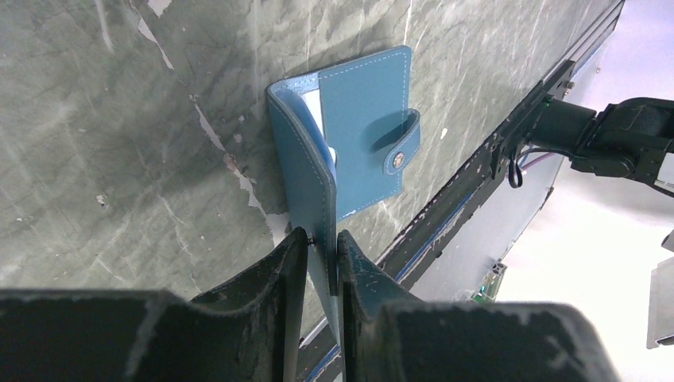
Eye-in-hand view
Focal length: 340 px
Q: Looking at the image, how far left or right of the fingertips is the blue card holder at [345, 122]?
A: Right: 1.0 cm
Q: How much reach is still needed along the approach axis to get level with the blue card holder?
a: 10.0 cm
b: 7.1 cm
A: b
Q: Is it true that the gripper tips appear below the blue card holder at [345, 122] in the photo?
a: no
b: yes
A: b
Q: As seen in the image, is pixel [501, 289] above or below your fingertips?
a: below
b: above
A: a
